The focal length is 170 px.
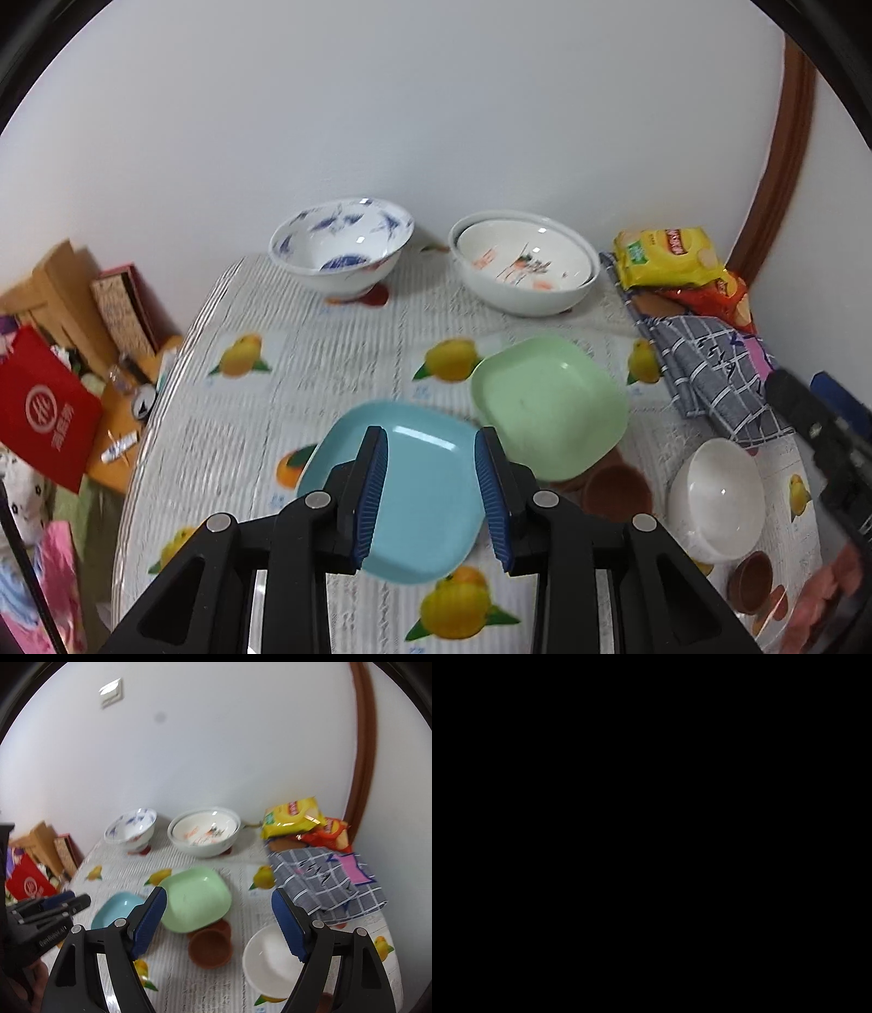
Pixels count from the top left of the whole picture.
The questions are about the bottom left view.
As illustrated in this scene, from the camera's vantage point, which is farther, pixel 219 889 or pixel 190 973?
pixel 219 889

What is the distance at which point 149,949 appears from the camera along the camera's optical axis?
248 mm

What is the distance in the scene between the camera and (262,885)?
355mm

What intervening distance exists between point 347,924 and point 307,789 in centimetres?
42.1

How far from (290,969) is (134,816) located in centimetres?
60.8

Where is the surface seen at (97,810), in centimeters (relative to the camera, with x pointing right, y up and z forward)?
(-49.2, 14.4, 52.8)

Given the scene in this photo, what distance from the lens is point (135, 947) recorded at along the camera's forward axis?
6.0 cm

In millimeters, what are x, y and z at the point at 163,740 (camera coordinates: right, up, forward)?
(-164, 309, 396)

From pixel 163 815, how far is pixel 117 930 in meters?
0.528

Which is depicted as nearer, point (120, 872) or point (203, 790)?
point (120, 872)

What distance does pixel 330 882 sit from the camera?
30.1cm

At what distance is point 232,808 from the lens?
528 millimetres

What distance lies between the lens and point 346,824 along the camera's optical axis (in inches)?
14.96

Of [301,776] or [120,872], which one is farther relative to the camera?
[301,776]

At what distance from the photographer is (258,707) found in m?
0.331

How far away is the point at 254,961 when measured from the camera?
202 millimetres

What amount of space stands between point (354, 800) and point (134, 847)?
745mm
